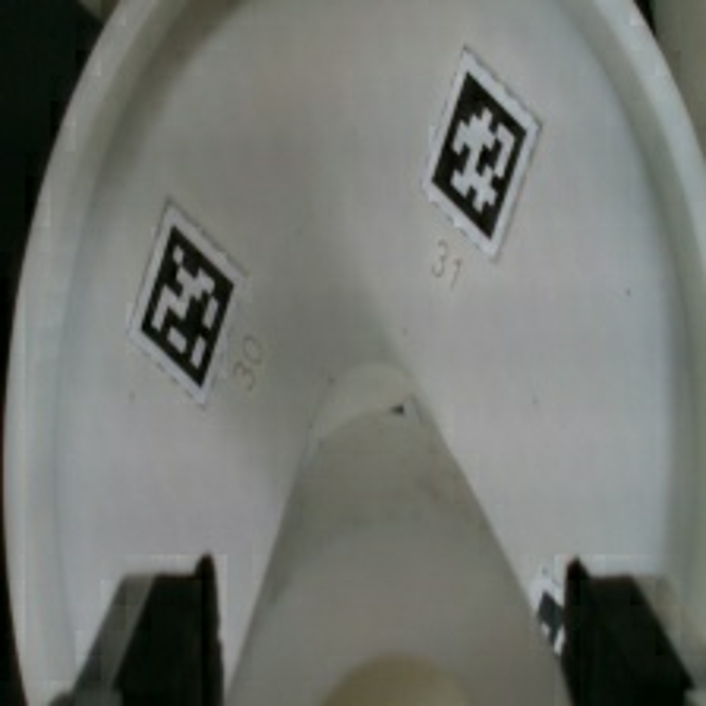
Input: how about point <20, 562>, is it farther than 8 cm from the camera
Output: Yes.
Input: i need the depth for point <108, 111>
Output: 13.5 cm.
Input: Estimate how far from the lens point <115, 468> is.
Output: 14.7 cm.
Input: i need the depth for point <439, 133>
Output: 14.3 cm.
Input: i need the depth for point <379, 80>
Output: 14.3 cm.
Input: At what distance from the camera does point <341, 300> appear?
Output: 14.6 cm.
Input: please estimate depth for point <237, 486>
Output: 14.8 cm.
